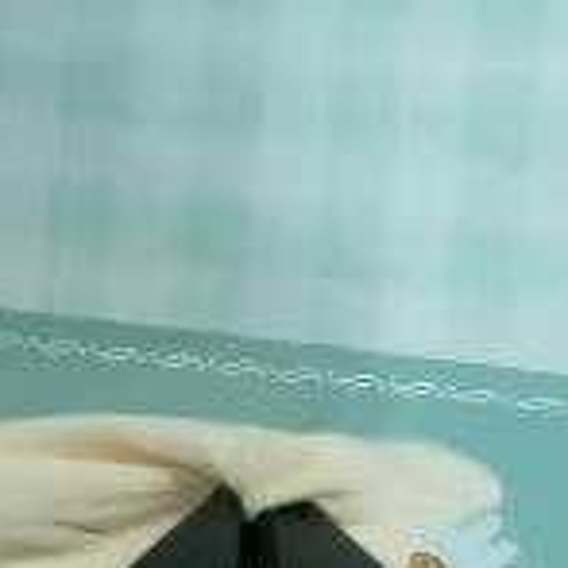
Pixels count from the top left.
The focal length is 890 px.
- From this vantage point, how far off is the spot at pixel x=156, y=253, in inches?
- About 20.4 inches from the camera.
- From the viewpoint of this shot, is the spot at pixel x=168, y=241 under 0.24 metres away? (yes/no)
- no
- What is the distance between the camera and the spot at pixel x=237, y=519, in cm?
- 16.5 centimetres, roughly.
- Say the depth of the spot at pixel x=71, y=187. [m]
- I'd say 0.520 metres.
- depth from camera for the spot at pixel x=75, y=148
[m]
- 0.522 metres.
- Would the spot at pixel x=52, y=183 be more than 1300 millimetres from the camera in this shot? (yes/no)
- no
